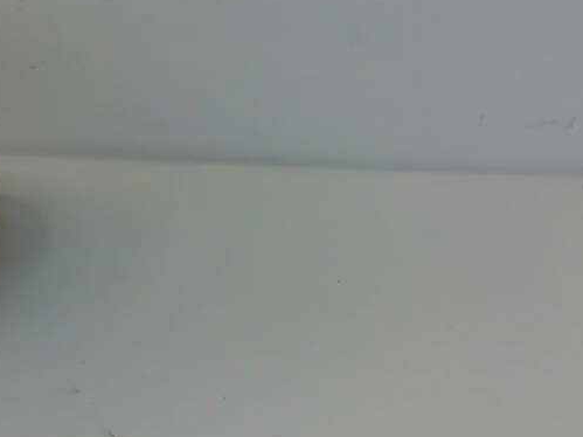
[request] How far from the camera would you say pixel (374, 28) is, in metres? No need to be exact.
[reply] 0.55
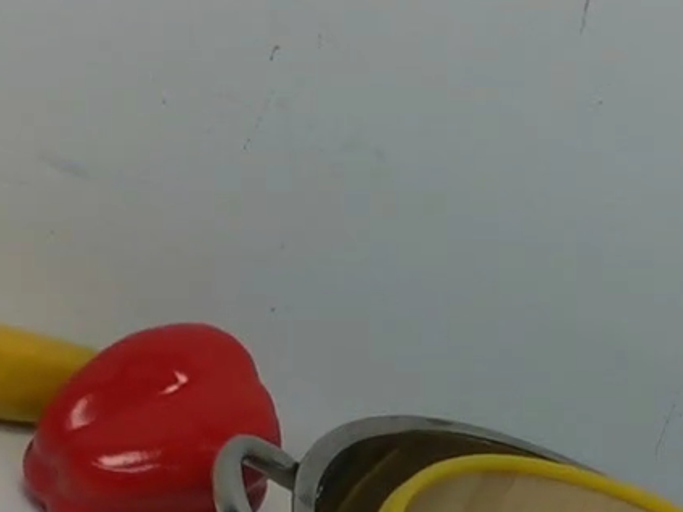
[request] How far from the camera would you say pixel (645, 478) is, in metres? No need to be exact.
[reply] 0.65
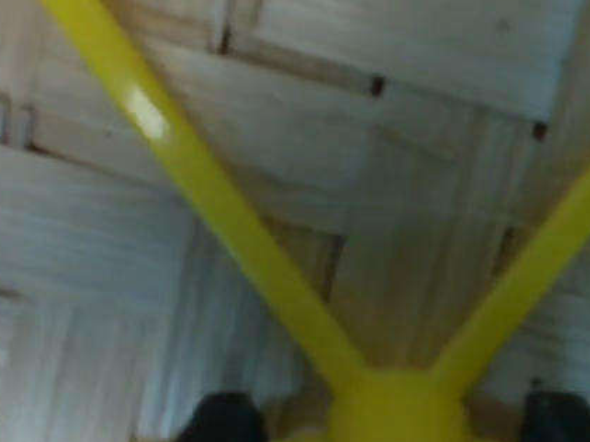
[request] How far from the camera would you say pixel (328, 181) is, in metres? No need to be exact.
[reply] 0.11
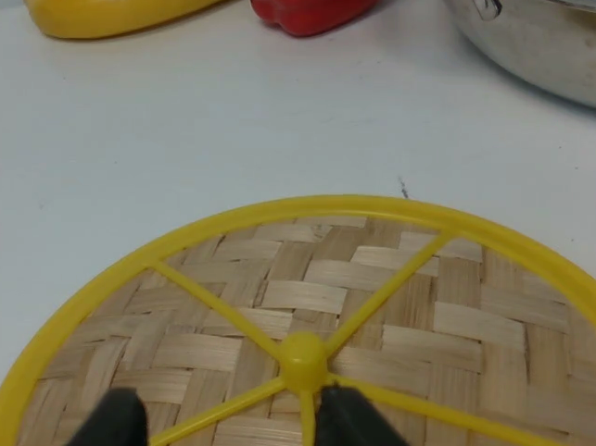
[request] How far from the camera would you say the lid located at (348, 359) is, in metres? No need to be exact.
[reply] 0.25
